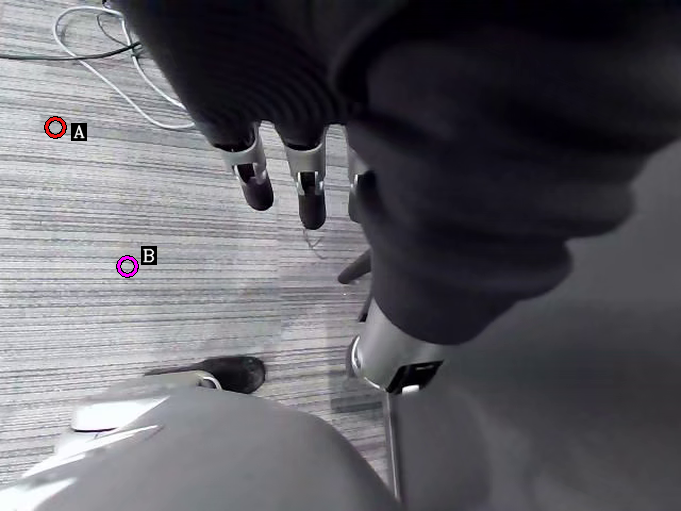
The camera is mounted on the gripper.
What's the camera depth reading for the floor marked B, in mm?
523 millimetres

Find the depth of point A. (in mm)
524 millimetres

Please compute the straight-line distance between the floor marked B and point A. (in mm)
258 millimetres

